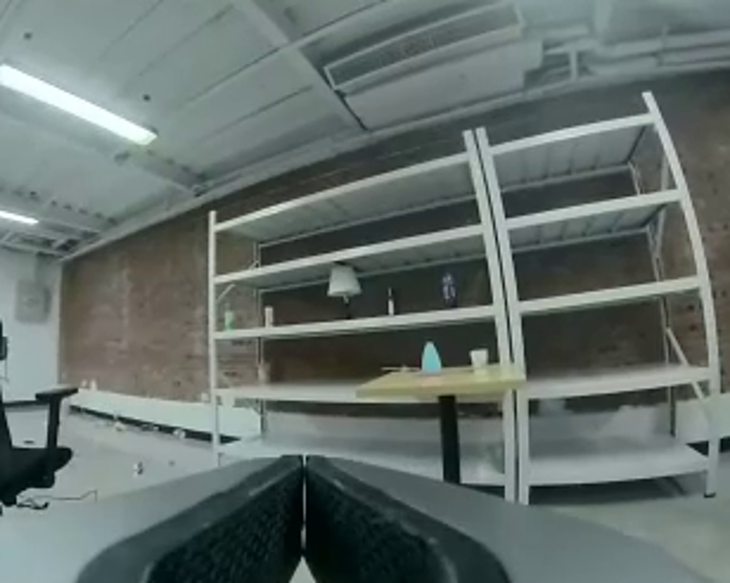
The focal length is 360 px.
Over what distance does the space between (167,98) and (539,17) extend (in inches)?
108.41

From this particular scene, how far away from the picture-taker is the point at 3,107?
1687 mm

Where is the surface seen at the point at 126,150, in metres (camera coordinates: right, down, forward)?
(-1.957, -1.187, 2.457)

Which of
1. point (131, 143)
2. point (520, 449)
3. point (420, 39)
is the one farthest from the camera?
point (131, 143)

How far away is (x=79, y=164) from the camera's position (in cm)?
286.4

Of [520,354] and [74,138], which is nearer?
[520,354]

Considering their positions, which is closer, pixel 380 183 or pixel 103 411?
pixel 380 183

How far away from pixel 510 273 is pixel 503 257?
0.089 metres

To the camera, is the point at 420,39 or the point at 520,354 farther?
the point at 420,39

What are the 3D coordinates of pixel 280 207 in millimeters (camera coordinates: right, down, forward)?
(-560, -570, 2328)

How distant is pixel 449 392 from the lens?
3.930 feet

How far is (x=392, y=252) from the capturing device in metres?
2.097

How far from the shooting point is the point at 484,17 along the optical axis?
1.779 meters

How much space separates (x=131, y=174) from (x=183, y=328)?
1.806m

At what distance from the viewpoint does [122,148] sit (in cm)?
265.9

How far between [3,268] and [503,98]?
686.2cm

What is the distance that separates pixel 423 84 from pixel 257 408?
2858 millimetres

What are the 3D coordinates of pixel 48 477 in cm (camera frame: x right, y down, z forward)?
(-110.2, 69.3, 90.6)

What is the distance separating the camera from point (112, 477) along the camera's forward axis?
6.374 ft

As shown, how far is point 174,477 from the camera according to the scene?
2.102 metres

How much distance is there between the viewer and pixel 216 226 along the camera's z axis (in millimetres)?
2555

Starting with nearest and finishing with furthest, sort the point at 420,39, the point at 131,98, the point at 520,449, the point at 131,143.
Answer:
the point at 520,449 → the point at 420,39 → the point at 131,98 → the point at 131,143

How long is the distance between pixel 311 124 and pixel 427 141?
1.063 m
